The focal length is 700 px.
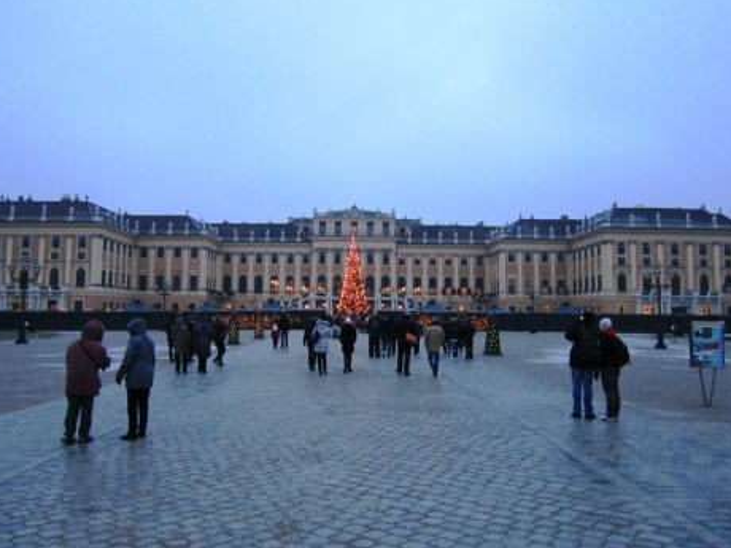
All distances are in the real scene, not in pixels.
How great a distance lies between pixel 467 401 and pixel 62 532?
9102 mm

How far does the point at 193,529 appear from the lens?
5.64 m

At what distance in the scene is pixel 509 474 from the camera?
748cm

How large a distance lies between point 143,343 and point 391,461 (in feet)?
13.0

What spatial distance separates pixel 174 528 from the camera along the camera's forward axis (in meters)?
5.68

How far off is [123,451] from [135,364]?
1.34 m

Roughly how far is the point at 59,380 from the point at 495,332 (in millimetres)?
16642

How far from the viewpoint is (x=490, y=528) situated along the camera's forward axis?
18.5ft

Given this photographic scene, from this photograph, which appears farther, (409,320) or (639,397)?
(409,320)

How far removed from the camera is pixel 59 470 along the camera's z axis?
304 inches

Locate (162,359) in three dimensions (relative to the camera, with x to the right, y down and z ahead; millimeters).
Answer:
(-7154, 3031, 24945)

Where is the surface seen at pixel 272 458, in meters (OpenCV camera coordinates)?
(-1.08, 2.14, 8.24)

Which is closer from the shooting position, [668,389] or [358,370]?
[668,389]

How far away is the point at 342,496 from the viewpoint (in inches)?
259

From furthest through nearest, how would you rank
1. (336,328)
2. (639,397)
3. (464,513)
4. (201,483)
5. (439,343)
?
(336,328) → (439,343) → (639,397) → (201,483) → (464,513)

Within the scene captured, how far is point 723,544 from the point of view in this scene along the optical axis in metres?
5.31

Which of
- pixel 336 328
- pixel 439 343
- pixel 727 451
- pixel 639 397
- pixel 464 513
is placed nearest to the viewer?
pixel 464 513

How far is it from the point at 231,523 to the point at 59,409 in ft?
25.4

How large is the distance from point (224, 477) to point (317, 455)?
1.37m

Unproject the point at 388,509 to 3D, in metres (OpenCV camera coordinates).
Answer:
(0.20, 2.04, 6.16)

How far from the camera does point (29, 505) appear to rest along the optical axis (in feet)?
20.8

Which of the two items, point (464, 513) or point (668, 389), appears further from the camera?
point (668, 389)

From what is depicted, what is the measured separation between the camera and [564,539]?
539 centimetres
